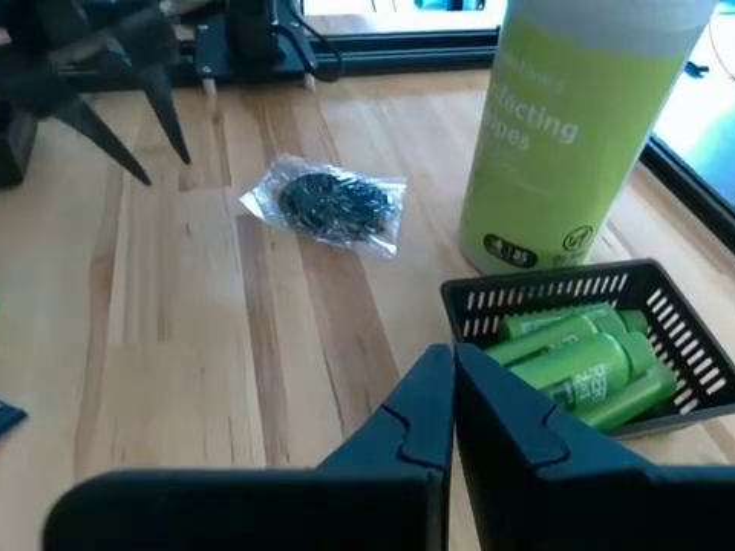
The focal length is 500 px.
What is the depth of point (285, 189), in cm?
42.9
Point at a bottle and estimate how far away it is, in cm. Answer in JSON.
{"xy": [593, 54], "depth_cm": 24.6}
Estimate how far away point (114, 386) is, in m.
0.295
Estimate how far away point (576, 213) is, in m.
0.316
